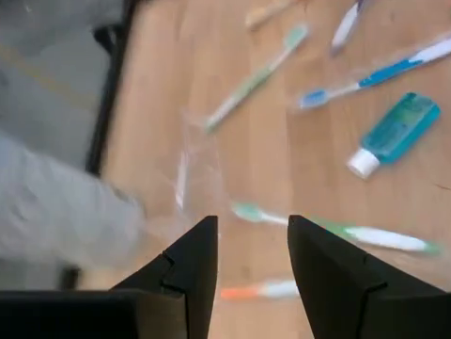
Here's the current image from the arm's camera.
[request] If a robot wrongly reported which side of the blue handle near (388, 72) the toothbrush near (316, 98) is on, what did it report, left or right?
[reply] right
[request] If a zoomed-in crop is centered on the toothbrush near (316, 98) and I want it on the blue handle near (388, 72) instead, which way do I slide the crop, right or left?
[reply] right
